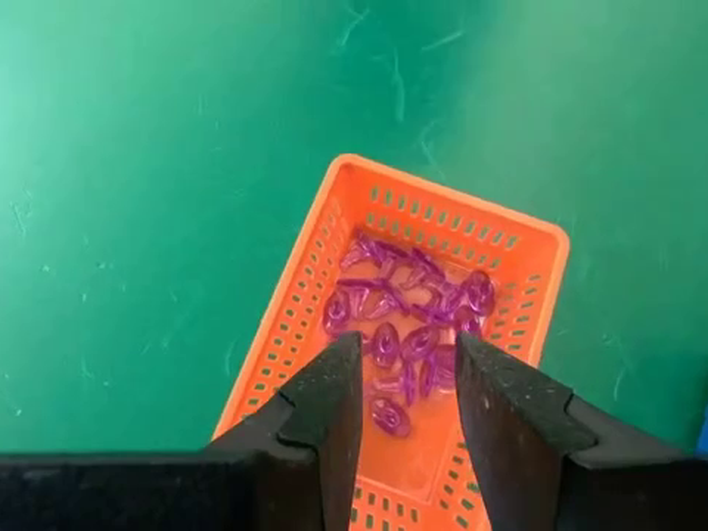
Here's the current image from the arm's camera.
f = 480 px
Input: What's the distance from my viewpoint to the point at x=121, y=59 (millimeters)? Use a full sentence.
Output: From the lens, the point at x=121, y=59 is about 301 millimeters away.
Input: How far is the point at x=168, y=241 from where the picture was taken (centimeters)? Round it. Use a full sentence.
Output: The point at x=168, y=241 has a depth from the camera of 27 centimeters.
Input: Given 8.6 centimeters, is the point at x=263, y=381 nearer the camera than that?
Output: Nope.
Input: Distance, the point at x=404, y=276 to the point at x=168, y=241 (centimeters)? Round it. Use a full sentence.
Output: The point at x=404, y=276 and the point at x=168, y=241 sit about 13 centimeters from each other.
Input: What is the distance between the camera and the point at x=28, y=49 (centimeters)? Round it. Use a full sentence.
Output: Relative to the camera, the point at x=28, y=49 sits at a depth of 30 centimeters.
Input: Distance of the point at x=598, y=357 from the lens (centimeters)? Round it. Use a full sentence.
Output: Looking through the camera, the point at x=598, y=357 is about 25 centimeters away.
